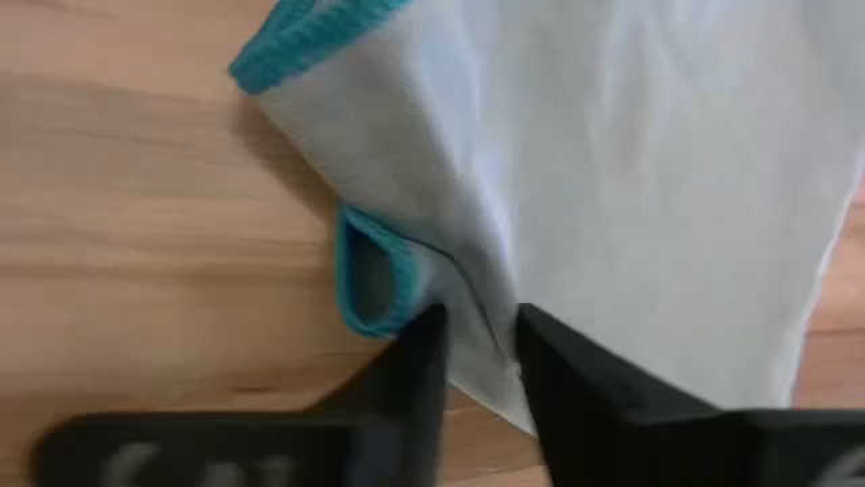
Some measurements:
Q1. Which way to the stitched teal hem at (400, 279) from the tool tip, left or right?
A1. Left

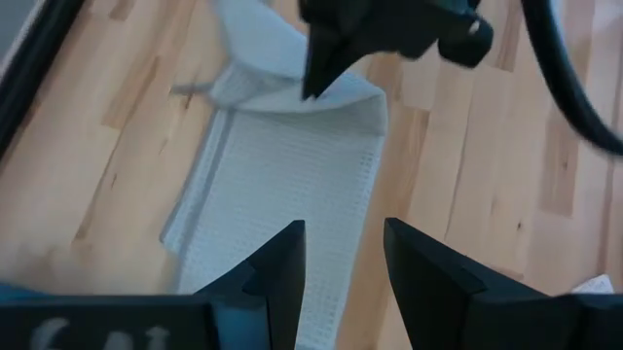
Q2. Which way to the narrow strip from the tool tip, left or right?
A2. Left

